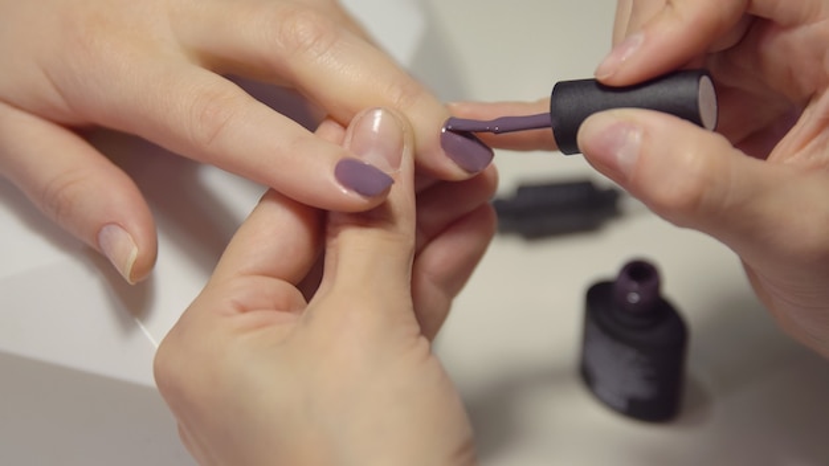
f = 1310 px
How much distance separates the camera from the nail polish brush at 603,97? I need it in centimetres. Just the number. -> 32.2
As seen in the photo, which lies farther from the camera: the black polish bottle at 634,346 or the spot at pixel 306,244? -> black polish bottle at 634,346
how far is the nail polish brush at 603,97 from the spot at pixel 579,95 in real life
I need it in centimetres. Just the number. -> 0.6
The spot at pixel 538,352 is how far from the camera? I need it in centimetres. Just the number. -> 44.7
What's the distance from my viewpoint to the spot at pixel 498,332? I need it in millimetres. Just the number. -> 452
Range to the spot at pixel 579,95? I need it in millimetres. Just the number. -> 323
